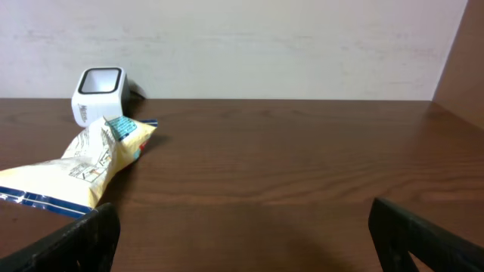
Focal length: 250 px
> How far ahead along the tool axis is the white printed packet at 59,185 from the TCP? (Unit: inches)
5.7
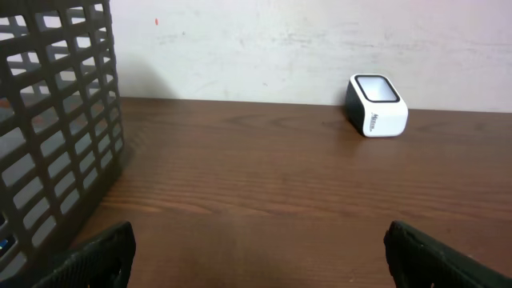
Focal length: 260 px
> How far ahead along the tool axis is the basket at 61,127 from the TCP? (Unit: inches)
5.5
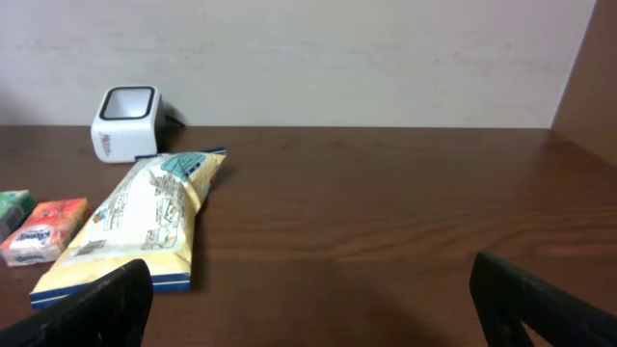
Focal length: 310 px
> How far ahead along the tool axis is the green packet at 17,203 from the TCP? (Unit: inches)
8.8
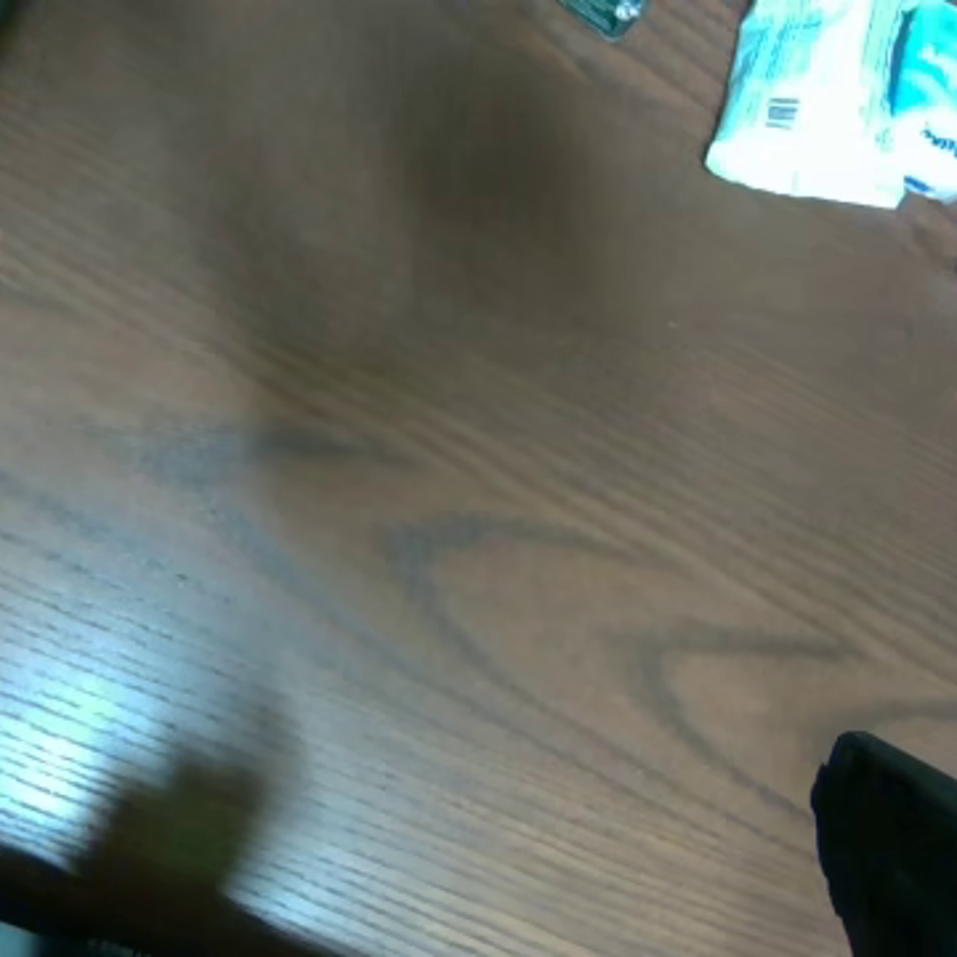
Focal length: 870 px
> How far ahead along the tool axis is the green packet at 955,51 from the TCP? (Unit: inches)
13.3
